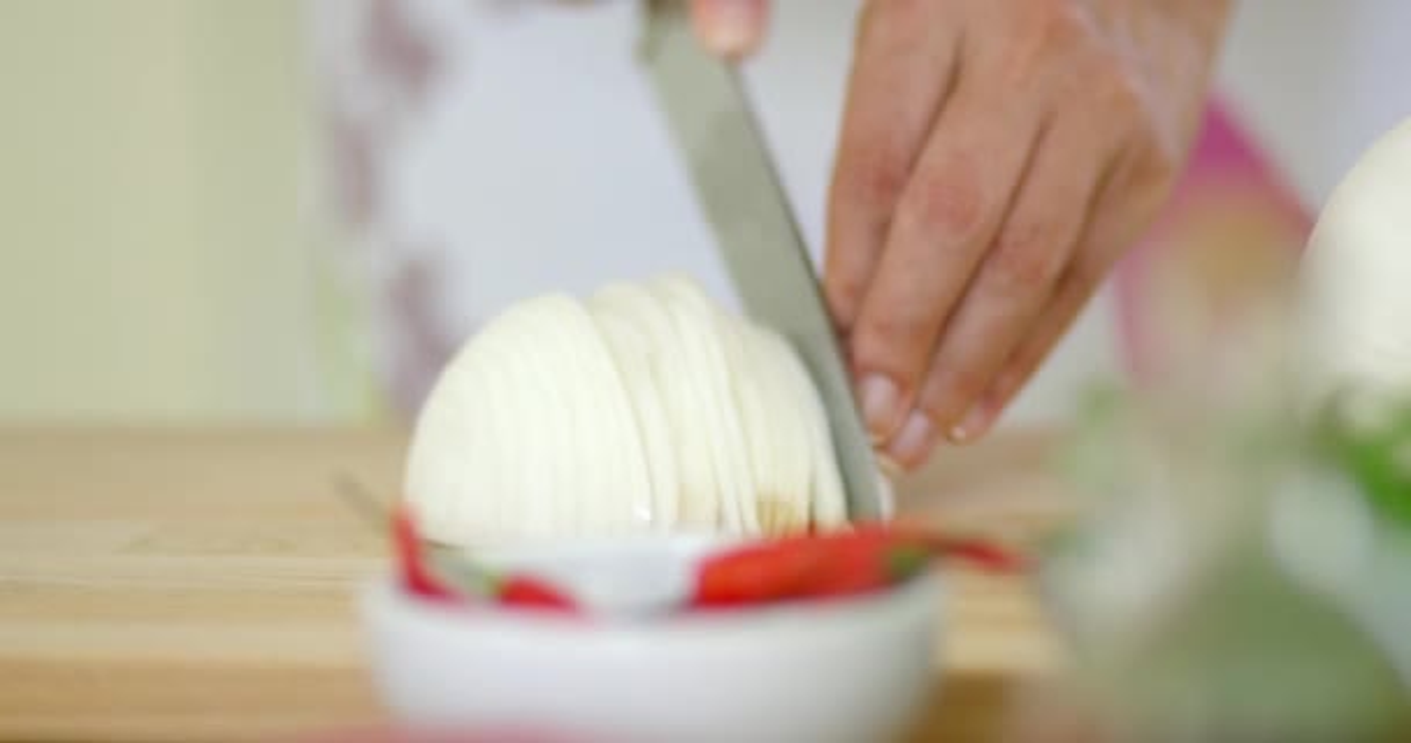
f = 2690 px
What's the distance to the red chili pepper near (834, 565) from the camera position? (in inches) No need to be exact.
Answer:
16in
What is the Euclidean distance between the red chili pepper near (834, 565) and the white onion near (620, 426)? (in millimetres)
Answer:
158mm
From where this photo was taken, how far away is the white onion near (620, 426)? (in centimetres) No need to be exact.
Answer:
57cm
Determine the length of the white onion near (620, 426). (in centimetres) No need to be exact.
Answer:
9cm
